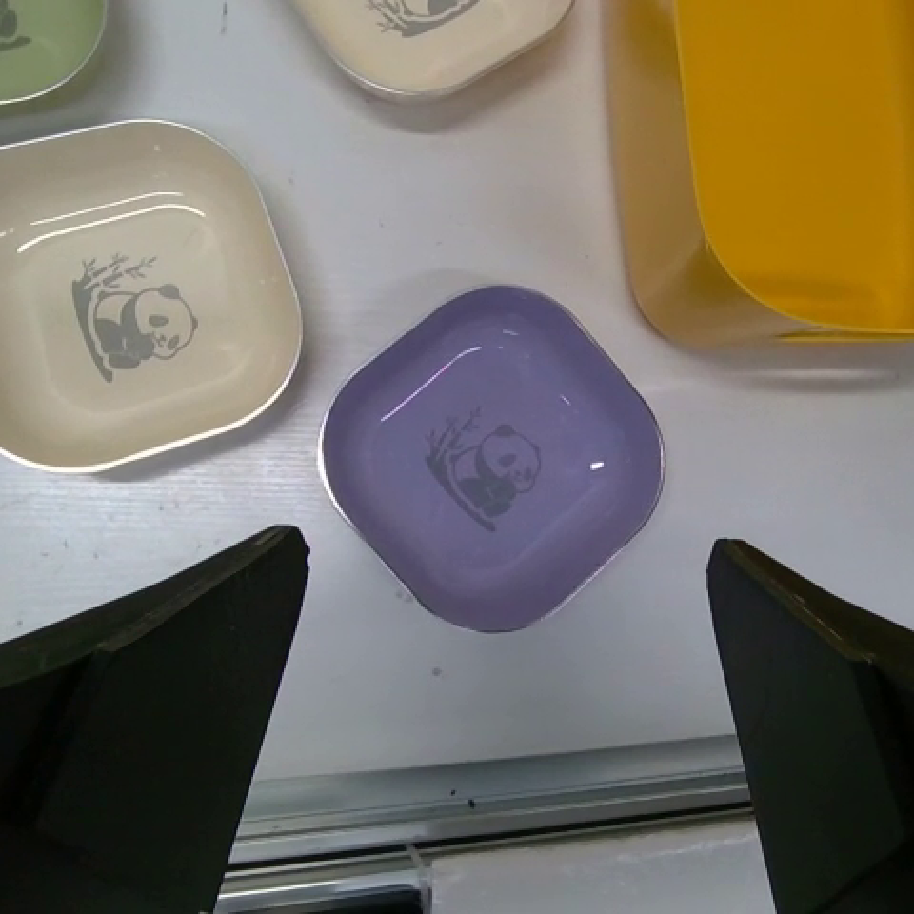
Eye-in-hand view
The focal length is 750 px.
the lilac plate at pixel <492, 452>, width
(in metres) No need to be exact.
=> It measures about 0.14 m.
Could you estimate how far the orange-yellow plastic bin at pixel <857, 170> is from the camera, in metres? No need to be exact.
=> It's about 0.44 m away.
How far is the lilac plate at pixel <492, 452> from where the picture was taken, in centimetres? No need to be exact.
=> The camera is 38 cm from the lilac plate at pixel <492, 452>.
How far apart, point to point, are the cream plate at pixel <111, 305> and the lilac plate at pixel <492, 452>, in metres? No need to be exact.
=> Looks like 0.19 m.
